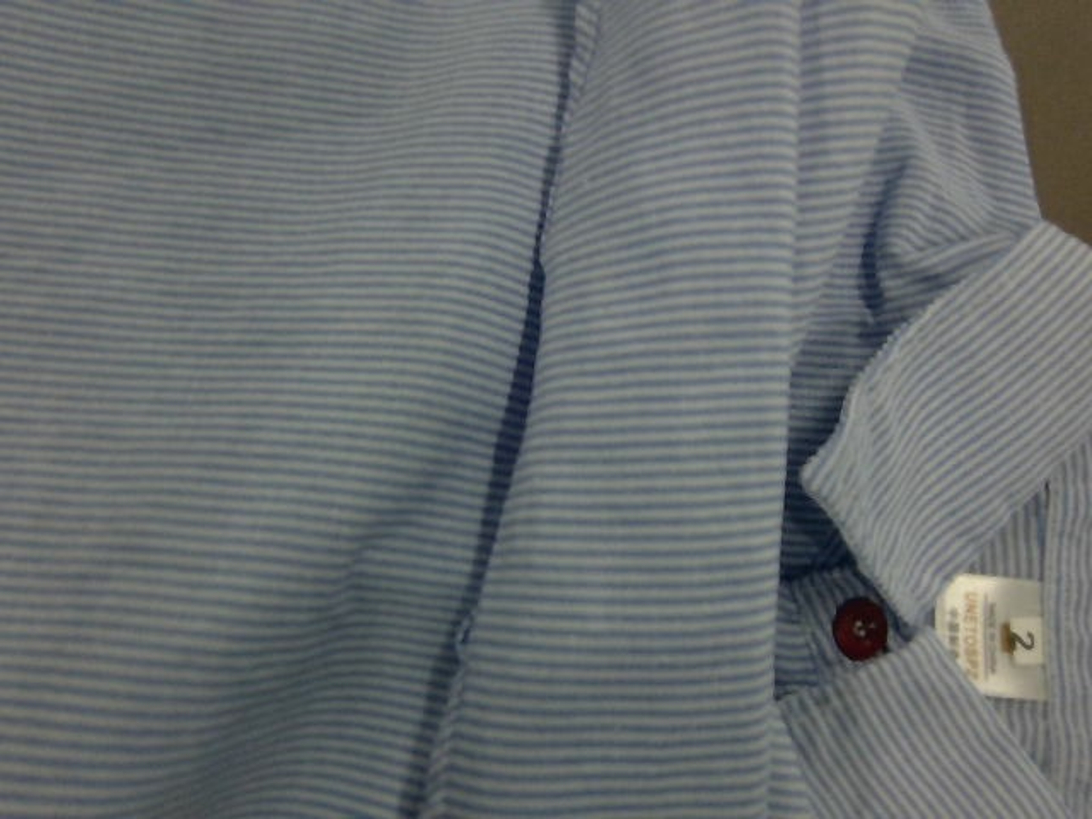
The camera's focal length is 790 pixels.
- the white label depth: 172 mm
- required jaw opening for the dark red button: 12 mm
